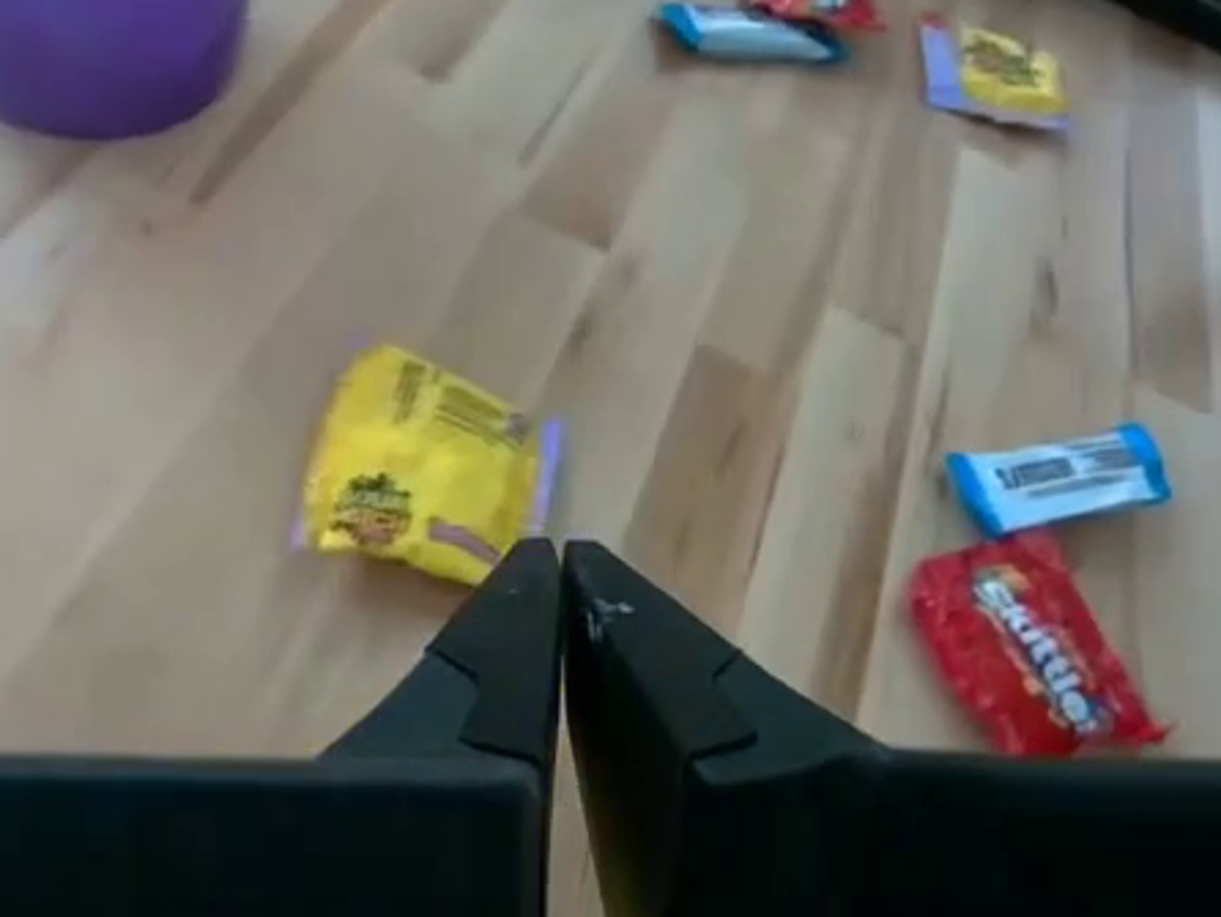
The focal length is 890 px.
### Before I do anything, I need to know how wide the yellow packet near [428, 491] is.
2.9 in

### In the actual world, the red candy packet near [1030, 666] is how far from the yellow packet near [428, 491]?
7.9 in

